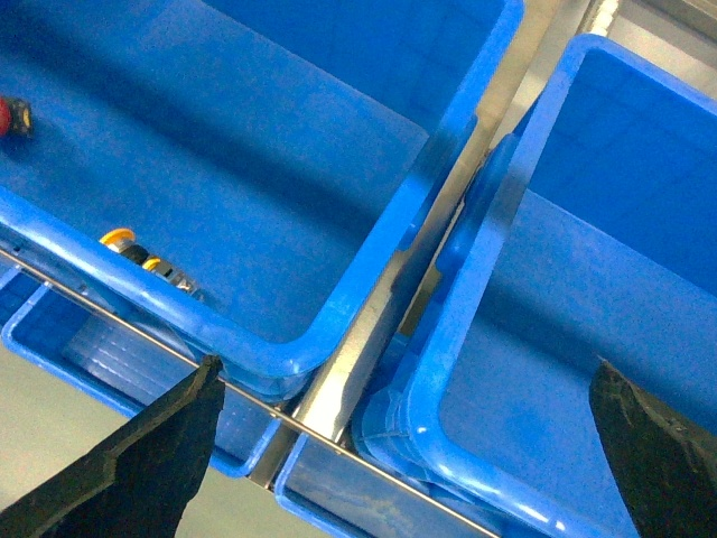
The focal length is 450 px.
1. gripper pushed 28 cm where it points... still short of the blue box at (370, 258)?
No
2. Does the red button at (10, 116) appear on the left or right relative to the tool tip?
Left
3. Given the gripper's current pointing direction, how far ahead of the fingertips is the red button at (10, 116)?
30.2 cm
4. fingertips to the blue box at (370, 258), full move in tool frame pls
Left by 0.9 cm / down by 2.7 cm / forward by 11.2 cm
